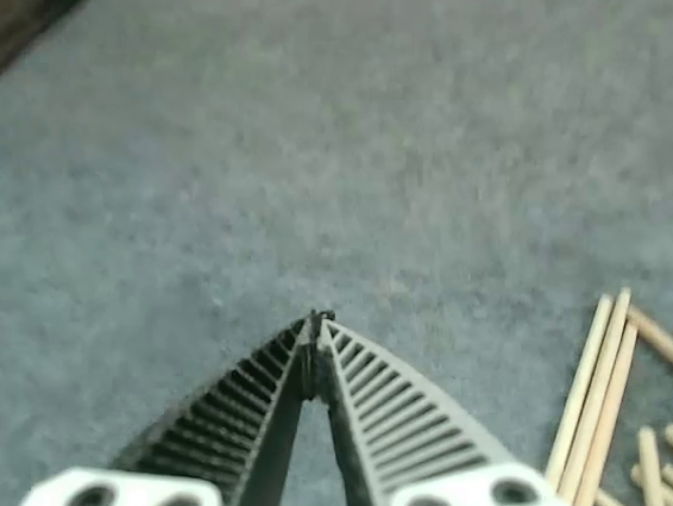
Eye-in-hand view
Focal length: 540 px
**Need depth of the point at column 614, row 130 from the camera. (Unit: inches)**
The point at column 614, row 130 sits about 11.3 in away.

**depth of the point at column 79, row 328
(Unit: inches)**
Its depth is about 10.9 in.

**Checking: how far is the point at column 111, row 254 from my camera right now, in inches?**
Close to 12.0 in.

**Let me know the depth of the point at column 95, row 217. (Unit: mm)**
The camera is 326 mm from the point at column 95, row 217.

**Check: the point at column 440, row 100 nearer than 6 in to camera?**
no

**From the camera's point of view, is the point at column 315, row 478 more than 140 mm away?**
yes

